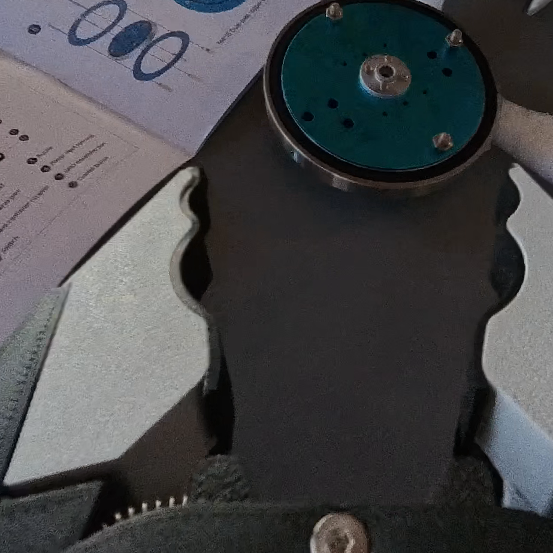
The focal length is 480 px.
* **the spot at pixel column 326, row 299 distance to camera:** 17.8 centimetres
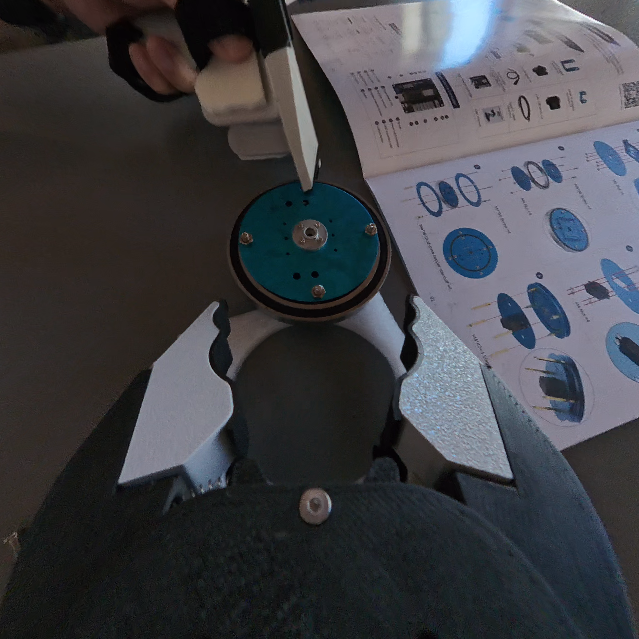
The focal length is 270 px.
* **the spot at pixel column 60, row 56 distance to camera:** 22.1 centimetres
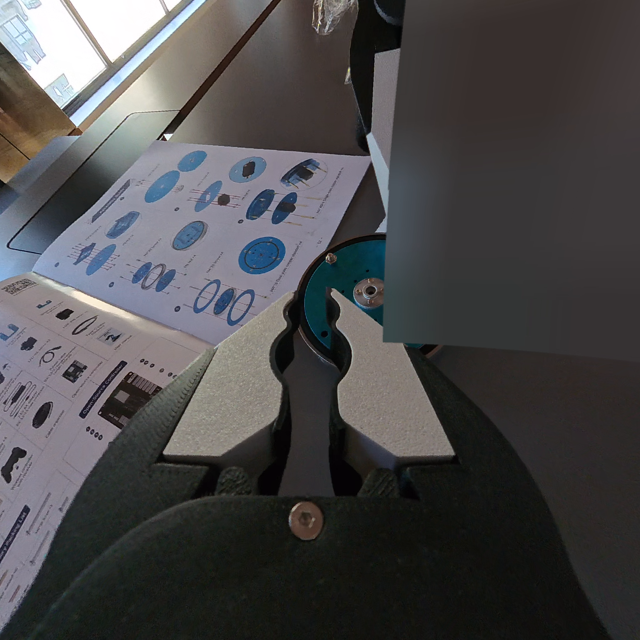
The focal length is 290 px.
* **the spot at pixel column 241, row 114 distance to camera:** 35.0 centimetres
